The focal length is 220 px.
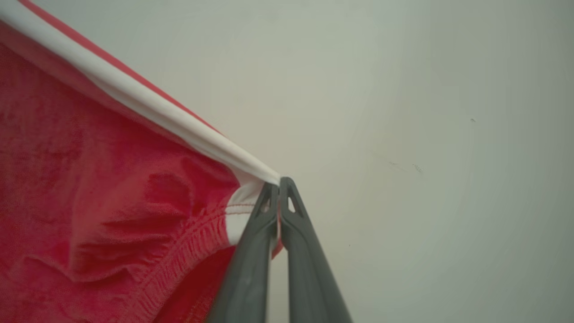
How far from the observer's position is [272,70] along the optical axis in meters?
0.330

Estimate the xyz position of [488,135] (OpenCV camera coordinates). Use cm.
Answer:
(30.9, -6.6, 32.7)

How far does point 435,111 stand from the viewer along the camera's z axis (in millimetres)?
327

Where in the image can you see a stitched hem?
(188, 242)

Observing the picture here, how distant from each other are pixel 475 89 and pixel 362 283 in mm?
341

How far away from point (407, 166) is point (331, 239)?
0.158 metres

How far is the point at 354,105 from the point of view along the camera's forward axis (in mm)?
328

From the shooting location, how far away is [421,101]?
327mm

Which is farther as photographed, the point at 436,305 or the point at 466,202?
the point at 466,202

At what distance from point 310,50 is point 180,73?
7.48 inches

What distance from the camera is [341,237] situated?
0.328m

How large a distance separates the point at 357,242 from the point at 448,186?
16.0cm

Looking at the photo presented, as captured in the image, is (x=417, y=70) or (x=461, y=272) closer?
(x=461, y=272)

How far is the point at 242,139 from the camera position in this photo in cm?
32.8

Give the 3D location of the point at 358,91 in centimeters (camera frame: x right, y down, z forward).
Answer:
(10.7, -12.9, 32.7)

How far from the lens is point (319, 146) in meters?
0.333

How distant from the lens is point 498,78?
321 mm
